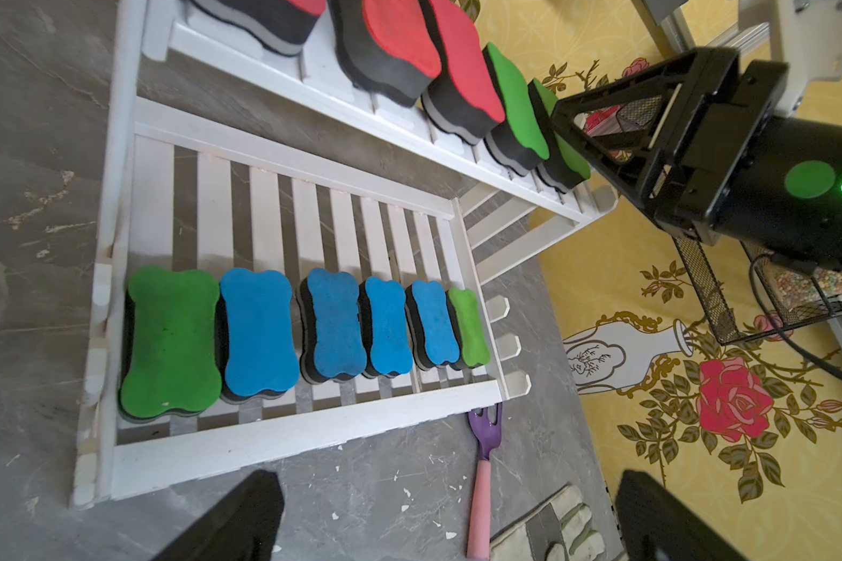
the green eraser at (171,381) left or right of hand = left
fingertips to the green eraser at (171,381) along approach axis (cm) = 7.0
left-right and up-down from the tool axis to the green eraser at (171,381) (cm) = left 12.9 / down 2.5
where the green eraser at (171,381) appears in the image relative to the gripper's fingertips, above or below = above
